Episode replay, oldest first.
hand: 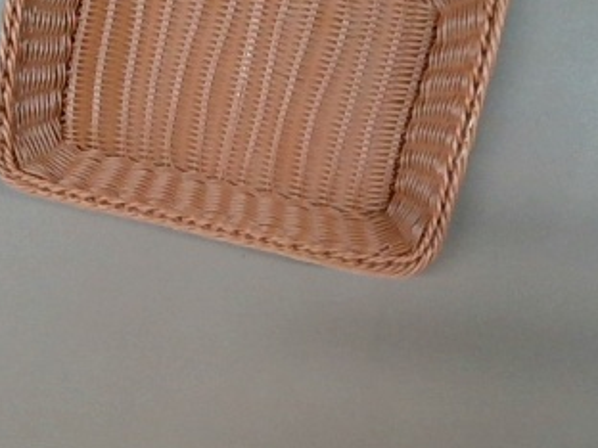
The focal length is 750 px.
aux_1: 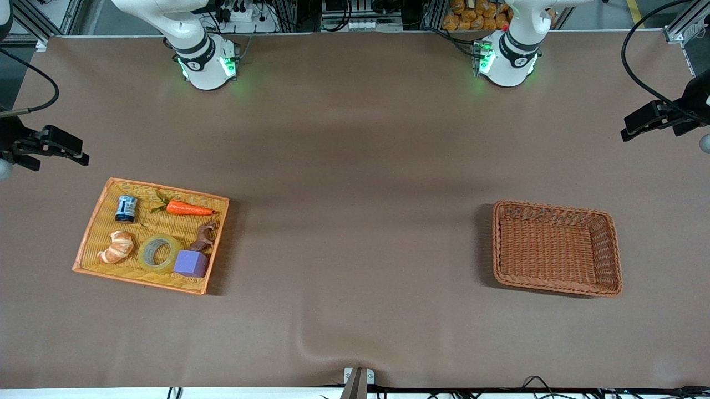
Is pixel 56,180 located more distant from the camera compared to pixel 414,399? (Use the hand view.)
no
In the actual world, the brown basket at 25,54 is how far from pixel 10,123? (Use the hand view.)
~5.2 centimetres
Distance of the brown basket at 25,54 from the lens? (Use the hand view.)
~54.3 centimetres
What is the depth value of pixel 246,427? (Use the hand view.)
~64.1 centimetres
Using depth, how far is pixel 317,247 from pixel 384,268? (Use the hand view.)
~5.3 centimetres
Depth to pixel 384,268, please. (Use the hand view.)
~56.4 centimetres
